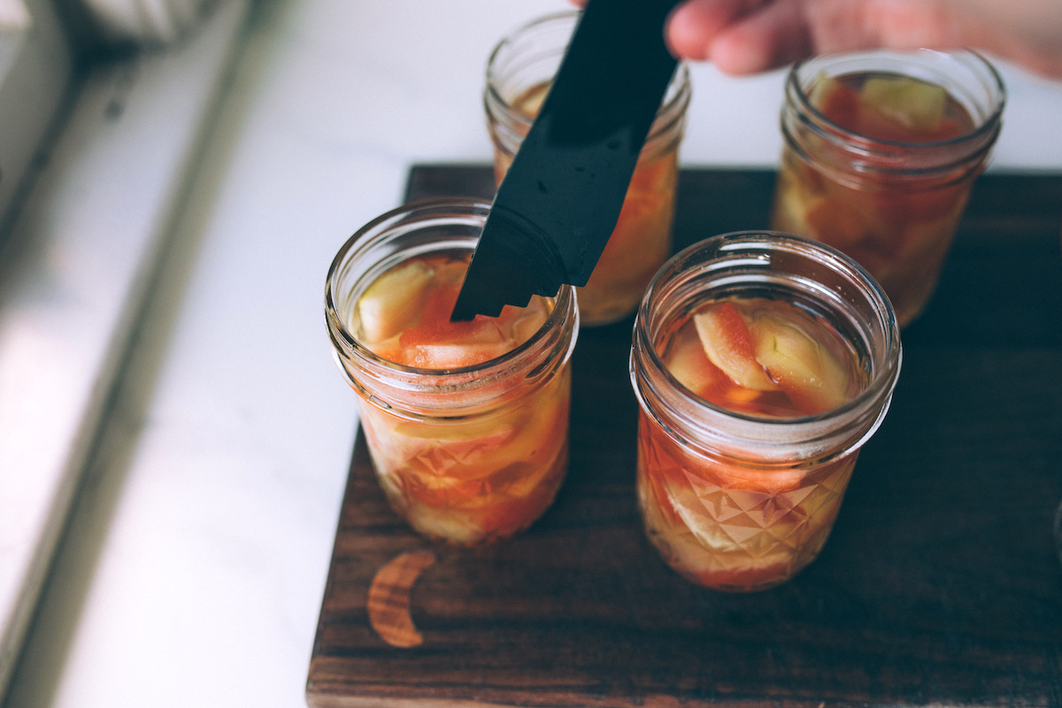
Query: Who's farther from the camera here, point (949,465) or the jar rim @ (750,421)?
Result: point (949,465)
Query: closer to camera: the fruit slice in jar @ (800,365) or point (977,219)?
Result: fruit slice in jar @ (800,365)
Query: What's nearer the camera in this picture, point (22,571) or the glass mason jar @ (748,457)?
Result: glass mason jar @ (748,457)
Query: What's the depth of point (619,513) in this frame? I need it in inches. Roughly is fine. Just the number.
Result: 15
